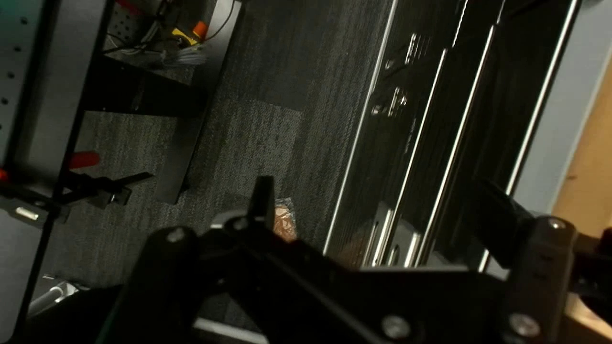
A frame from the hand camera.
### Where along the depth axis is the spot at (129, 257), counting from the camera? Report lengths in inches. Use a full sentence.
In camera coordinates, the spot at (129, 257) has a depth of 44.0 in.

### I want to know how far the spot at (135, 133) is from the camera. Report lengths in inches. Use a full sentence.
In camera coordinates, the spot at (135, 133) has a depth of 41.9 in.

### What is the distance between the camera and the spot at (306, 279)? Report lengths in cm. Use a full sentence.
Looking through the camera, the spot at (306, 279) is about 8.2 cm away.

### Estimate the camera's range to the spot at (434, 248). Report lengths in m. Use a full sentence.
Measured from the camera, the spot at (434, 248) is 0.289 m away.

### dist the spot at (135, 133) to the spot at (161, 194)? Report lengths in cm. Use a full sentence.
The distance of the spot at (135, 133) from the spot at (161, 194) is about 20.6 cm.

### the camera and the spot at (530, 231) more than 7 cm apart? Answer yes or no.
yes

